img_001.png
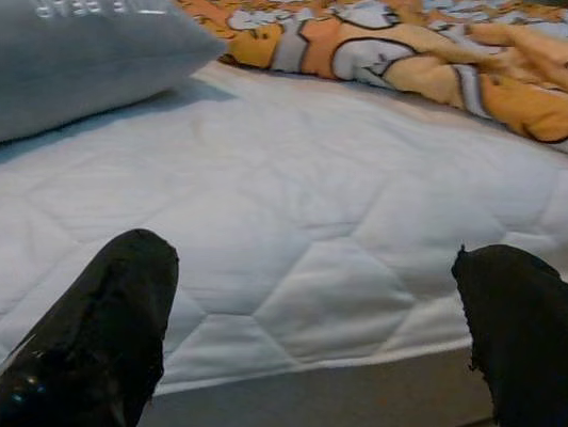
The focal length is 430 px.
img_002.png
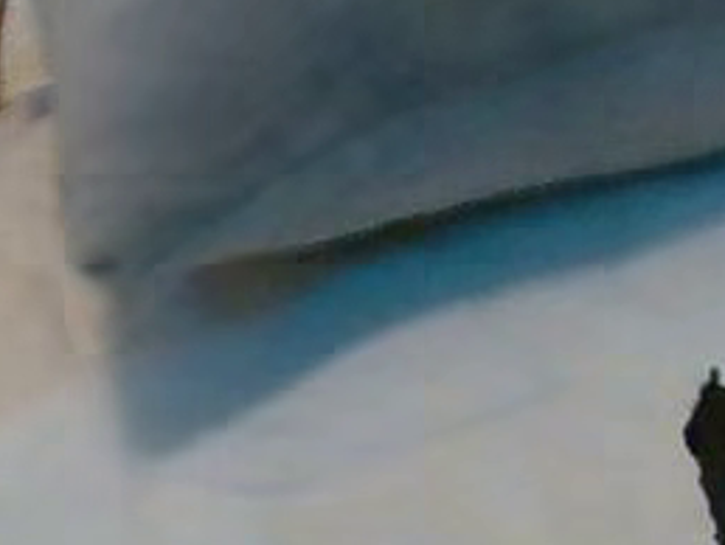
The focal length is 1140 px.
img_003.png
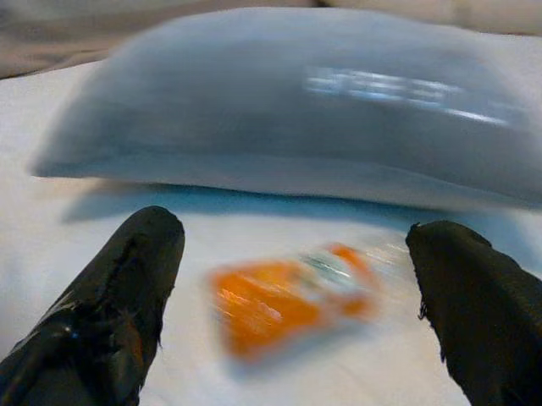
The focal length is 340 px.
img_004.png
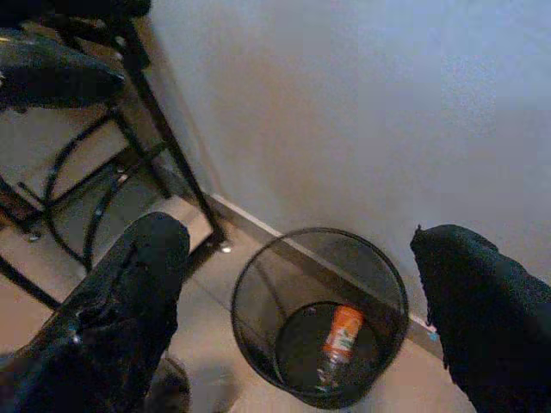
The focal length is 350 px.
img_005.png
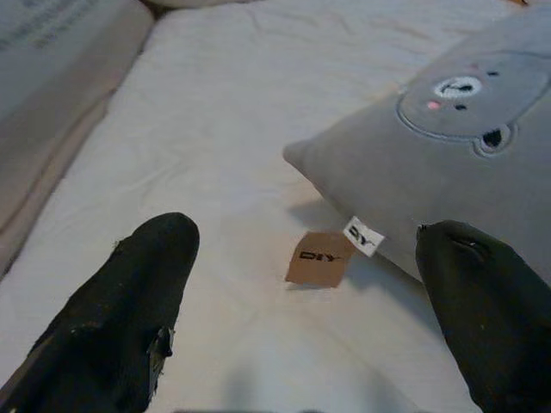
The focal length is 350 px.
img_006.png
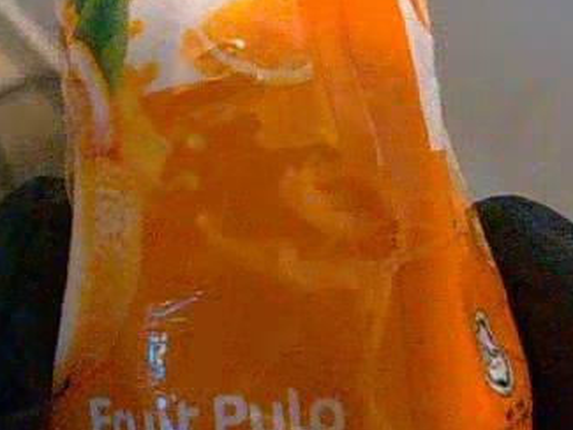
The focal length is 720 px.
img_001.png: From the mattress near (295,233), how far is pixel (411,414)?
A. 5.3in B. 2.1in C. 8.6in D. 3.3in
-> C
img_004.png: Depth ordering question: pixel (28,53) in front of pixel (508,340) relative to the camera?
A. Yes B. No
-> B
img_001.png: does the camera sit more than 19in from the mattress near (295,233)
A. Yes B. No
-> B
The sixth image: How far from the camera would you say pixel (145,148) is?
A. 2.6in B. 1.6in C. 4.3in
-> A
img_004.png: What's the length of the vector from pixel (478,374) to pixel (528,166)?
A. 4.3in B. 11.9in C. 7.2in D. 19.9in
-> B
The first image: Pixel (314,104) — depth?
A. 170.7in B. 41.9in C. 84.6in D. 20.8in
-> D
